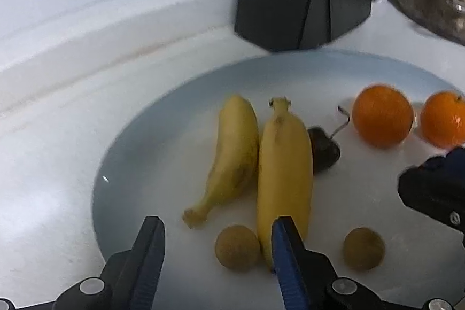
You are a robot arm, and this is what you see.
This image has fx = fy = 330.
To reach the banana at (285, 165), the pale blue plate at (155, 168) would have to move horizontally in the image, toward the right.
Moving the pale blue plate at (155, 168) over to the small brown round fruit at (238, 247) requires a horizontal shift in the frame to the right.
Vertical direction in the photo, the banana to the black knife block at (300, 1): up.
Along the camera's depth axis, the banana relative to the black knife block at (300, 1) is closer.
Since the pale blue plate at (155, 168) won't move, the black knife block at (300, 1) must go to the left in the image to meet it.
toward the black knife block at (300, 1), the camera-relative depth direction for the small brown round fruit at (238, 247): farther
